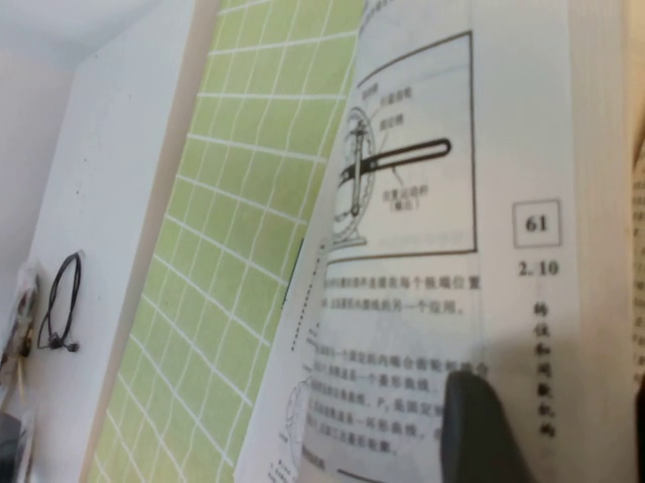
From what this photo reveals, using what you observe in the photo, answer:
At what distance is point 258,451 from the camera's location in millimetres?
352

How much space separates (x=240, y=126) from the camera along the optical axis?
1.503ft

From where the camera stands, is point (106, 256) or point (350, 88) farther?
point (106, 256)

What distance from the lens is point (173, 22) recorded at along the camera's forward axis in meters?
0.664

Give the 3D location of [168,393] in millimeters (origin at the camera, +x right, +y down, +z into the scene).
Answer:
(-118, 108, 478)

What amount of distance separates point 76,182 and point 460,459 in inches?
36.93

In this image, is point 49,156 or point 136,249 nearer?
point 136,249

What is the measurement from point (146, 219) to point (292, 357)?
34.5 cm

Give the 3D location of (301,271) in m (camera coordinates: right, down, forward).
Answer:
(-0.011, 0.009, 0.346)

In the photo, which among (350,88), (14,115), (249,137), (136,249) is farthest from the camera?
(14,115)

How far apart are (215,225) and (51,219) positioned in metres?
0.683

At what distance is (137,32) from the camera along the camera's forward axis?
2.582 feet

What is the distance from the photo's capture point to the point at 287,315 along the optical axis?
351 millimetres

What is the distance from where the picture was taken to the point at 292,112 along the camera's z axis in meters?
0.392

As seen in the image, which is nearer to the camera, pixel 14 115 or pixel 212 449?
pixel 212 449

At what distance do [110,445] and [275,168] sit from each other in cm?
33.1

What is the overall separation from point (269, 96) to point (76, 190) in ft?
1.975

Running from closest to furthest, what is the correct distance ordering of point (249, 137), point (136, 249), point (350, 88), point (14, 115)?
point (350, 88) < point (249, 137) < point (136, 249) < point (14, 115)

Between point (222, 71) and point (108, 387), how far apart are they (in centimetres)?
34.8

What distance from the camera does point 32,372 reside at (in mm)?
938

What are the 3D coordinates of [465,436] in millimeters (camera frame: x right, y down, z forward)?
(22, 27, 93)

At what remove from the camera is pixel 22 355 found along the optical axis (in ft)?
3.328

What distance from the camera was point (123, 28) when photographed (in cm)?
84.7
